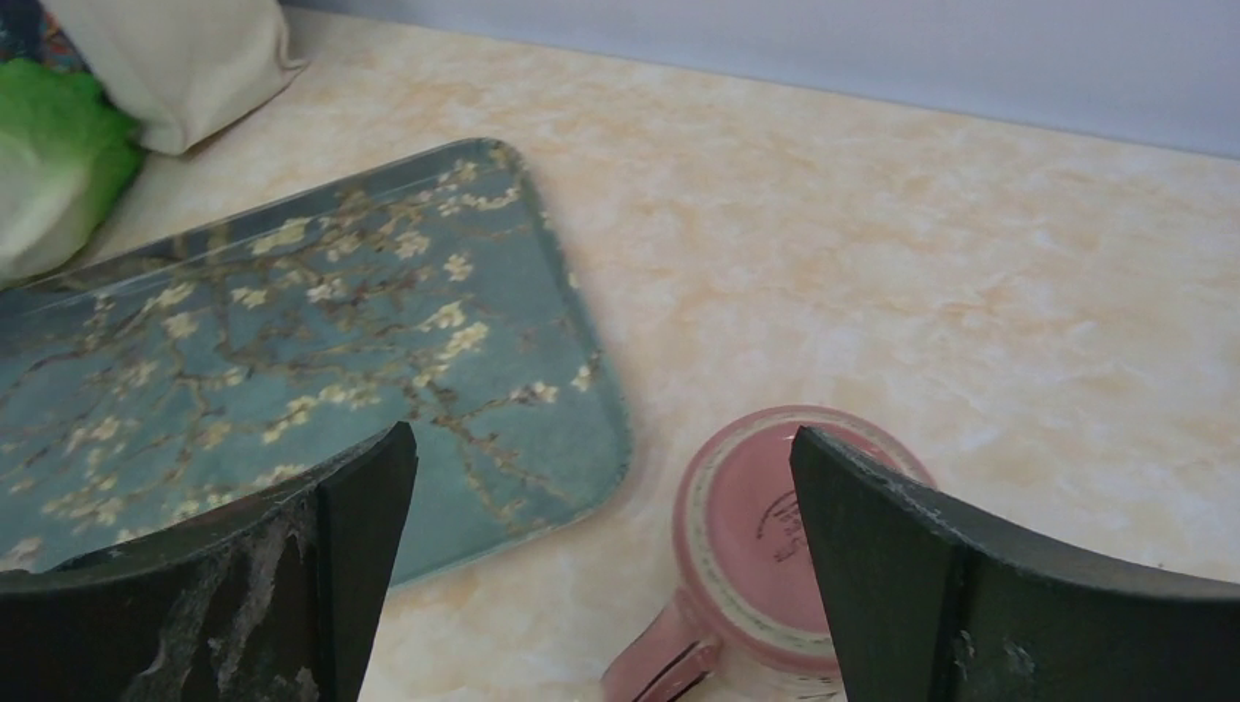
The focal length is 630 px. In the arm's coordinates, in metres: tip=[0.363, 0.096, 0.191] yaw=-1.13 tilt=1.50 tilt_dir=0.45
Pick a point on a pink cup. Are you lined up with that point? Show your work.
Pink cup: at (737, 628)
Spot straight below the gripper: (652, 623)
Offset right in the picture ≈ 0.031 m
Offset up in the picture ≈ -0.029 m
Picture right, in the arm's axes = (cos(yaw), sin(yaw)) = (cos(-1.13), sin(-1.13)) = (0.427, -0.904)
Picture up, in the arm's axes = (-sin(yaw), cos(yaw)) = (0.904, 0.427)
Move = offset right · picture right + offset up · picture up = 0.031 · (0.427, -0.904) + (-0.029) · (0.904, 0.427) = (-0.013, -0.040) m
New position = tip + move = (0.363, 0.096) + (-0.013, -0.040) = (0.350, 0.056) m
Distance to move = √((-0.013)² + (-0.040)²) = 0.042 m
Lined up (within 0.02 m)? 0.042 ≥ 0.02, so no
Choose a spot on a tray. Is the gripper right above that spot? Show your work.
Tray: at (367, 306)
Spot straight below the gripper: (652, 623)
Offset right in the picture ≈ -0.176 m
Offset up in the picture ≈ 0.195 m
Picture right, in the arm's axes = (cos(yaw), sin(yaw)) = (cos(-1.13), sin(-1.13)) = (0.427, -0.904)
Picture up, in the arm's axes = (-sin(yaw), cos(yaw)) = (0.904, 0.427)
Move = offset right · picture right + offset up · picture up = -0.176 · (0.427, -0.904) + 0.195 · (0.904, 0.427) = (0.101, 0.242) m
New position = tip + move = (0.363, 0.096) + (0.101, 0.242) = (0.464, 0.338) m
Distance to move = √(0.101² + 0.242²) = 0.262 m
Lined up (within 0.02 m)? 0.262 ≥ 0.02, so no
